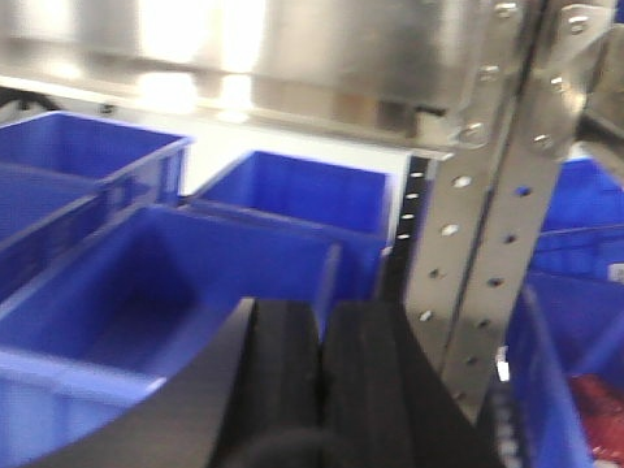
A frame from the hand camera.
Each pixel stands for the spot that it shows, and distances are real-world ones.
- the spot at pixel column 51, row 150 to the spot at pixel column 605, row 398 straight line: 1.140 m
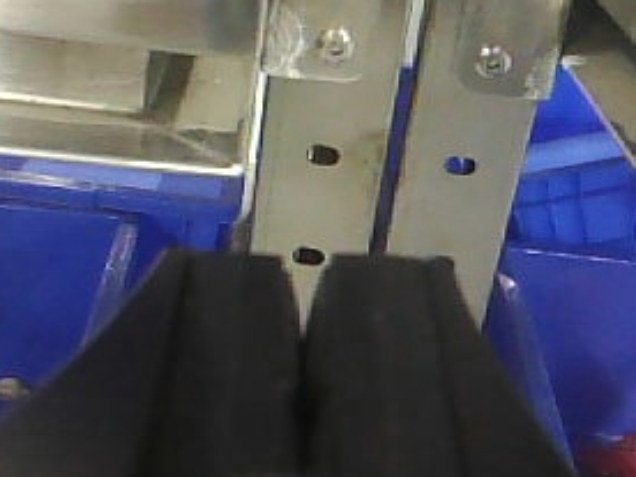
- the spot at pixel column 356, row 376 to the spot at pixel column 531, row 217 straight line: 0.891 m
